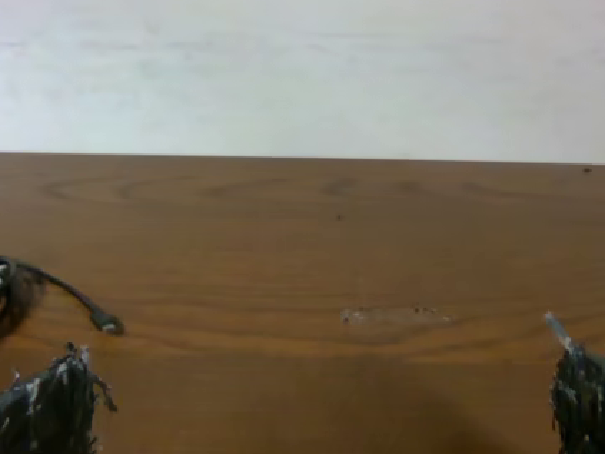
The z-distance from the camera to point (168, 360) is 13 inches.
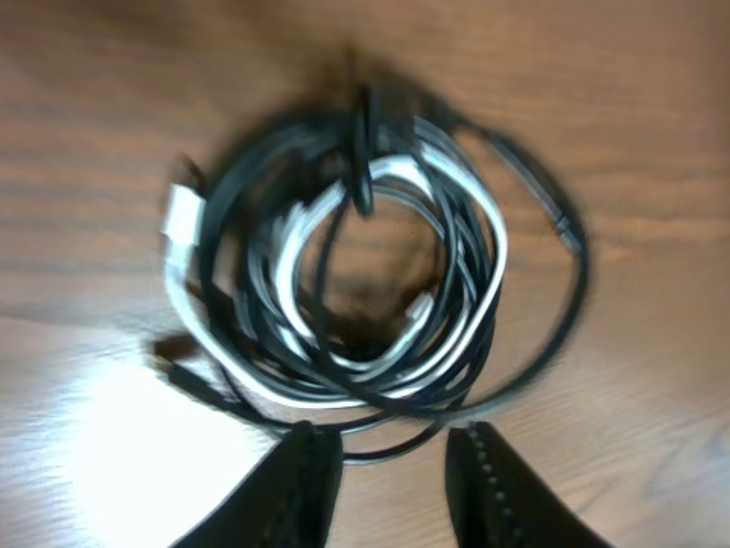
The z-distance from the camera to point (280, 175) is 7 inches.
